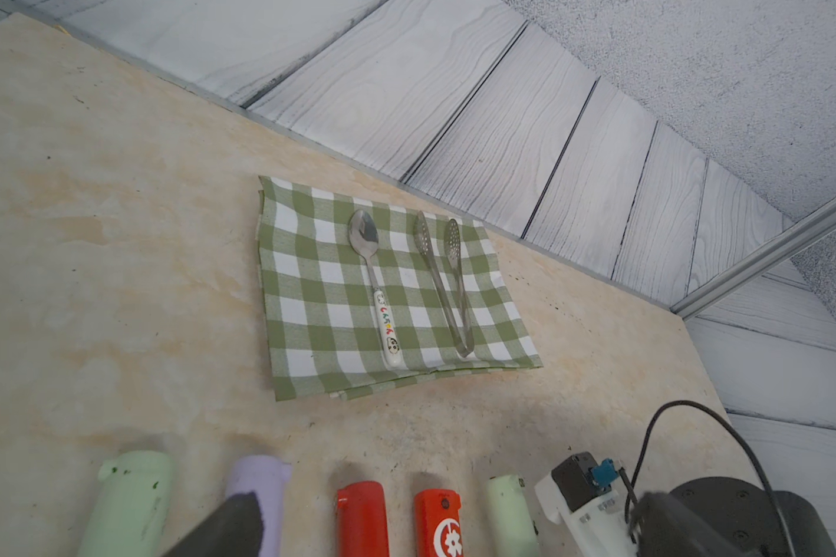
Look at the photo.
[request] Is the spoon at 363,231 within 5.1 cm of the gripper's line of approach? Answer yes or no.
[reply] no
